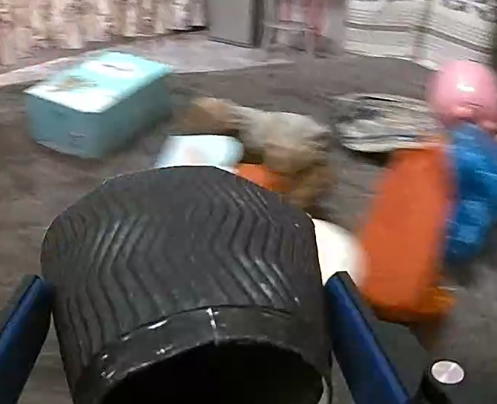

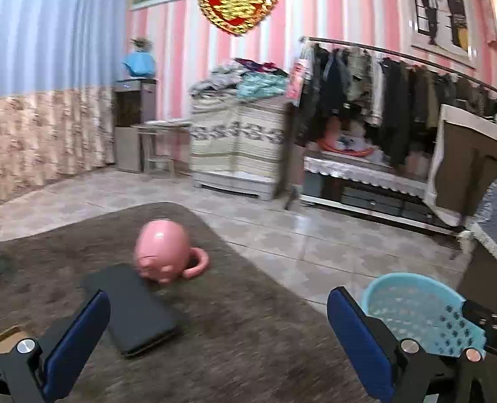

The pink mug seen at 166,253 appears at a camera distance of 33.2 centimetres.
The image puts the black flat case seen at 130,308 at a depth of 27.0 centimetres.
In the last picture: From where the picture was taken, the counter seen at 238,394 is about 20.1 centimetres away.
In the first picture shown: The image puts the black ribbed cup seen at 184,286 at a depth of 9.3 centimetres.
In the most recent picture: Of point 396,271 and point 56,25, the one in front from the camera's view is point 396,271.
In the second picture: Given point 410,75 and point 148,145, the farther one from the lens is point 148,145.
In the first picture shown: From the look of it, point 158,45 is 265.3 centimetres from the camera.
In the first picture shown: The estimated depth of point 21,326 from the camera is 8.7 centimetres.
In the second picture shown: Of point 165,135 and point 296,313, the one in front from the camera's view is point 296,313.
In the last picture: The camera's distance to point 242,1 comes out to 204.3 centimetres.
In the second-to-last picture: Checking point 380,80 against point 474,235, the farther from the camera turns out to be point 380,80.
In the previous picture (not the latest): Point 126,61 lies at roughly 38.7 centimetres from the camera.
